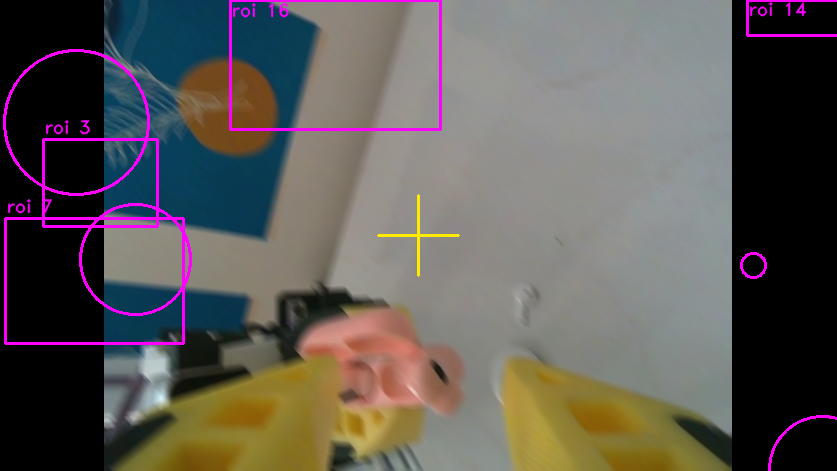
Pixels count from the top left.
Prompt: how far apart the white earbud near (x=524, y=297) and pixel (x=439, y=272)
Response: approximately 142 mm

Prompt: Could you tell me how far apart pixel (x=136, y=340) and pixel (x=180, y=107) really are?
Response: approximately 436 mm

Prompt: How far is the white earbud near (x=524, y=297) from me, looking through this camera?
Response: approximately 324 mm

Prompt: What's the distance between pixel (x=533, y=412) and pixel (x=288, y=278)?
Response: approximately 791 mm

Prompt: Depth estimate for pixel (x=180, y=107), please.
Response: approximately 634 mm

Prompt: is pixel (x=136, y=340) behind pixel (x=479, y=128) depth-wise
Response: yes

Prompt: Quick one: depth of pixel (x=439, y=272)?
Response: approximately 451 mm

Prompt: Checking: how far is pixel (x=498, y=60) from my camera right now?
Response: approximately 429 mm

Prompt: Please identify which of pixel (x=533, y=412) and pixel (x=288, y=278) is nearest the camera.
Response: pixel (x=533, y=412)

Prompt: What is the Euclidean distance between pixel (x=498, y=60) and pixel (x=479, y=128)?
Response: approximately 77 mm

